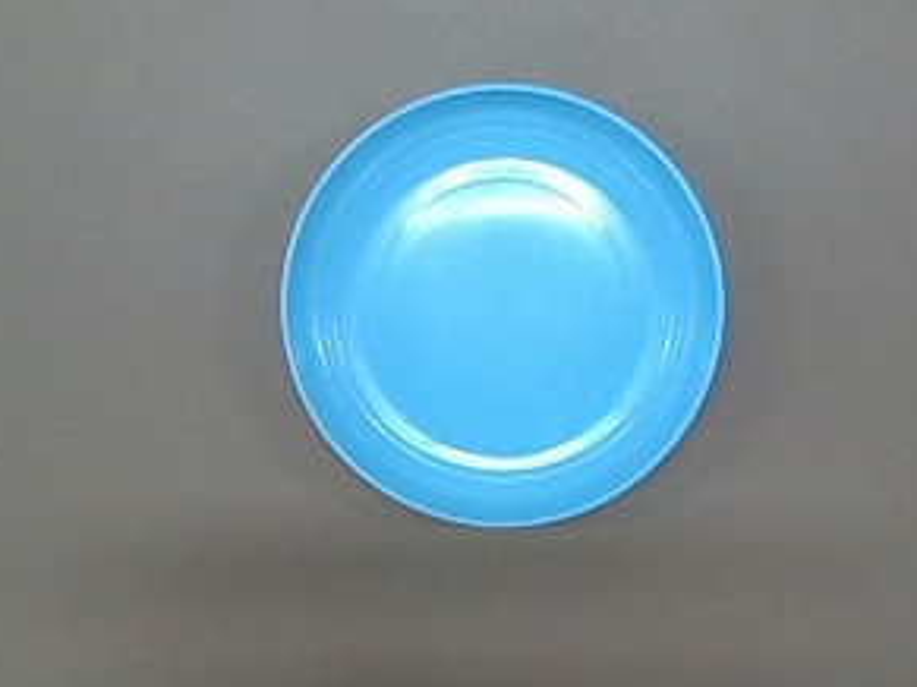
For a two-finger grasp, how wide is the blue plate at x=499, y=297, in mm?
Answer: The blue plate at x=499, y=297: about 197 millimeters.
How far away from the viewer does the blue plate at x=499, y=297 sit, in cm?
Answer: About 56.1 centimeters.
